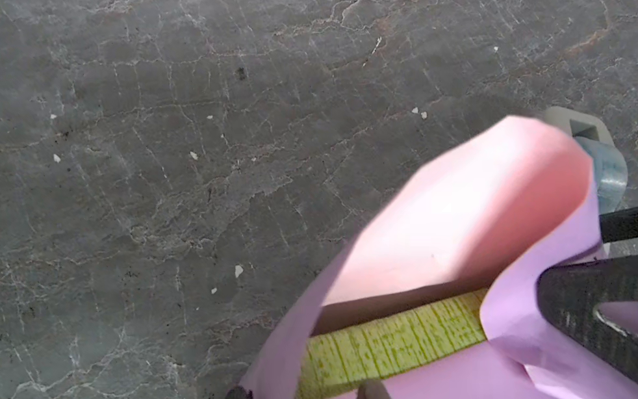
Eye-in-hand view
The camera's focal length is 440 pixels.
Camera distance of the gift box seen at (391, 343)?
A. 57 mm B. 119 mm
B
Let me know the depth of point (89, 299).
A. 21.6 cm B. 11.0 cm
A
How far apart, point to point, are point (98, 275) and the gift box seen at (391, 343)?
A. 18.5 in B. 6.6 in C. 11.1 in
B
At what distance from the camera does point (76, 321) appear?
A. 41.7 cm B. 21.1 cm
B
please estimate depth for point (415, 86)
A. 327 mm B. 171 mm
A
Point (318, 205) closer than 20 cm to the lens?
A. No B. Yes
A
